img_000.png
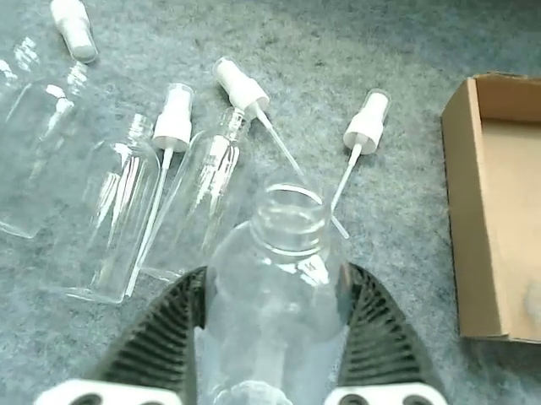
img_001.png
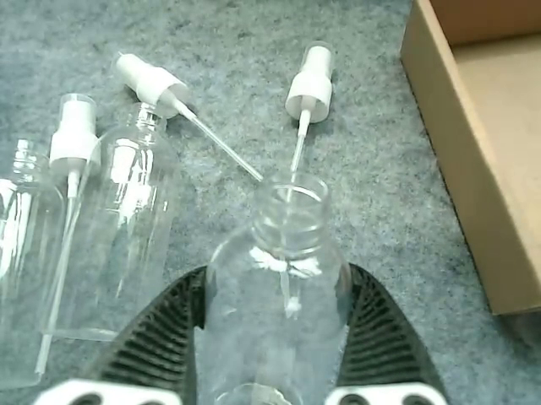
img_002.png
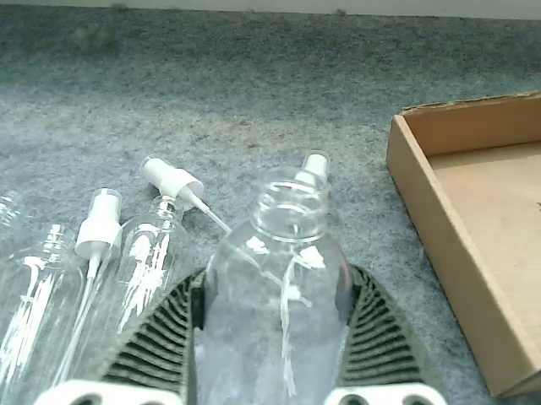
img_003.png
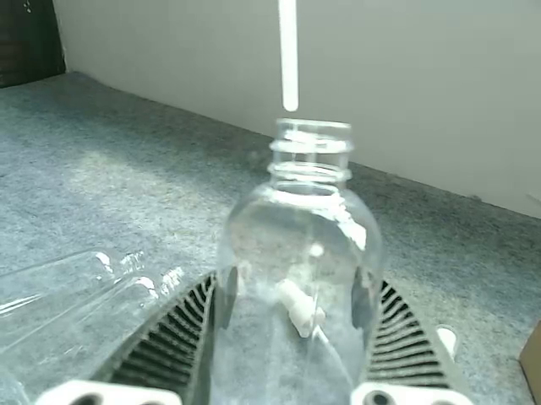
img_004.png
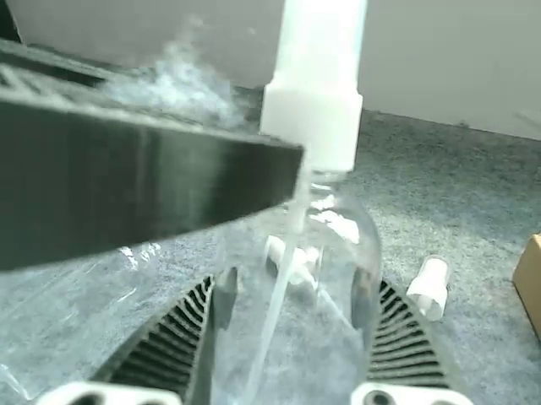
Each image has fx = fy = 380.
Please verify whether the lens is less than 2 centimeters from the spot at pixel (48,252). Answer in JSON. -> {"value": false}
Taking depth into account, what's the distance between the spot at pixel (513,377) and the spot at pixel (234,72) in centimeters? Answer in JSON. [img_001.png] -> {"value_cm": 20.7}
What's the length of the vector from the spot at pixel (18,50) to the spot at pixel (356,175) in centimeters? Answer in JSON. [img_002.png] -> {"value_cm": 36.6}
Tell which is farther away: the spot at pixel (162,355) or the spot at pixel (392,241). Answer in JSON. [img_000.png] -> {"value": "spot at pixel (392,241)"}
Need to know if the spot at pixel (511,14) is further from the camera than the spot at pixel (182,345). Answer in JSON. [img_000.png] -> {"value": true}
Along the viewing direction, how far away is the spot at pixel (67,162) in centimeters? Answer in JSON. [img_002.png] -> {"value_cm": 27.6}
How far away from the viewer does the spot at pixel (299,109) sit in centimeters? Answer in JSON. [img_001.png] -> {"value_cm": 19.9}
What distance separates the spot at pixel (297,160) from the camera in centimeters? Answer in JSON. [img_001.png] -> {"value_cm": 19.4}
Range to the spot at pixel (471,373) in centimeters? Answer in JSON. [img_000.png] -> {"value_cm": 21.6}
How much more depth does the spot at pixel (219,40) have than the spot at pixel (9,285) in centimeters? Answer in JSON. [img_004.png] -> {"value_cm": 22.4}
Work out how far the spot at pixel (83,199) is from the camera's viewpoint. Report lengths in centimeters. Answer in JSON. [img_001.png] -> {"value_cm": 19.5}
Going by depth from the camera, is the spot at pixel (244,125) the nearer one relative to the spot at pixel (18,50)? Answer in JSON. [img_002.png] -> {"value": true}
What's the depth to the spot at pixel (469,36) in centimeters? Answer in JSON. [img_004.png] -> {"value_cm": 36.7}
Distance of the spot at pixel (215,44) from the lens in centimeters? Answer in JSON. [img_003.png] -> {"value_cm": 50.5}
